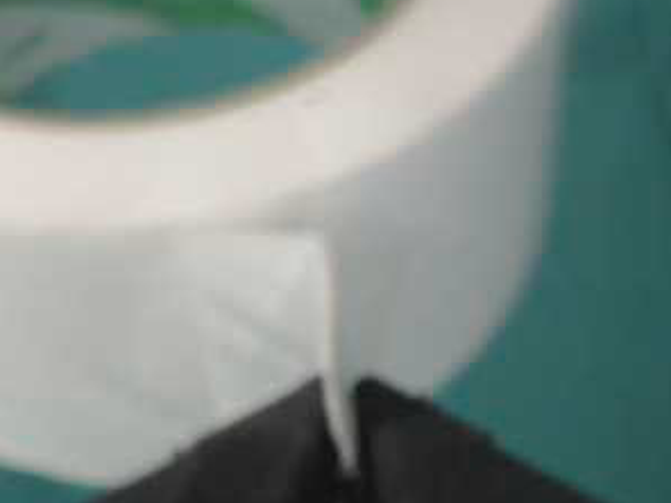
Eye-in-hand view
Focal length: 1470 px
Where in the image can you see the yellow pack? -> I'd need a view that shows the yellow pack, and this one doesn't.
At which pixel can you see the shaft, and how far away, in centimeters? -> The camera can't see the shaft from here.
Point to the roll. -> (x=91, y=293)
